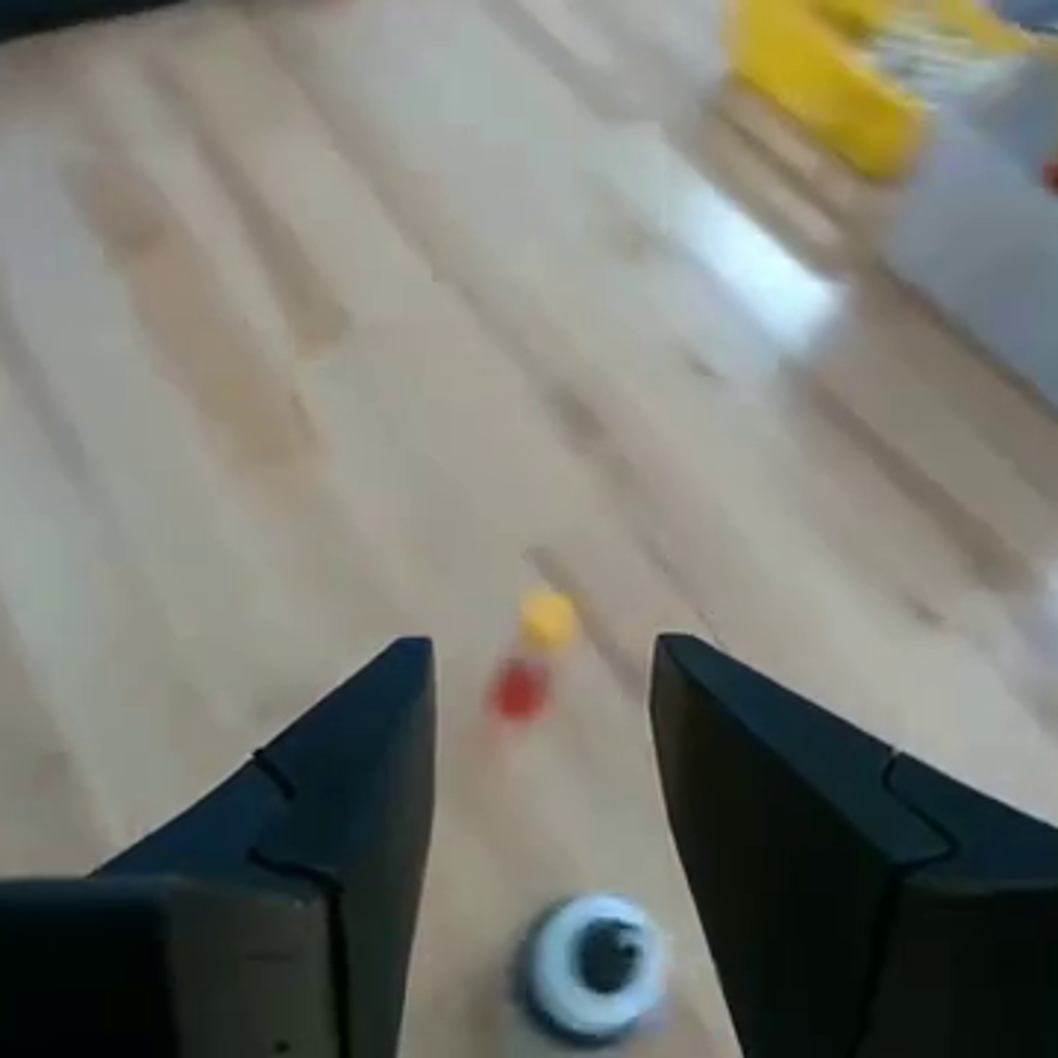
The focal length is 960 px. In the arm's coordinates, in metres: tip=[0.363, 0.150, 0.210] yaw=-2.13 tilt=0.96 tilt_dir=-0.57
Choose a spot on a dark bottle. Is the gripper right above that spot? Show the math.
Dark bottle: pixel (589, 956)
Where the gripper would land: (496, 994)
Offset right in the image ≈ 0.023 m
Offset up in the image ≈ 0.003 m
Image right, in the arm's axes = (cos(yaw), sin(yaw)) = (cos(-2.13), sin(-2.13)) = (-0.531, -0.848)
Image up, in the arm's axes = (-sin(yaw), cos(yaw)) = (0.848, -0.531)
Move = offset right × image right + offset up × image up = 0.023 × (-0.531, -0.848) + 0.003 × (0.848, -0.531) = (-0.010, -0.021) m
Goal = tip + move = (0.363, 0.150) + (-0.010, -0.021) = (0.353, 0.129) m
Distance to move = √((-0.010)² + (-0.021)²) = 0.023 m
Lined up (within 0.02 m)? 0.023 ≥ 0.02, so no
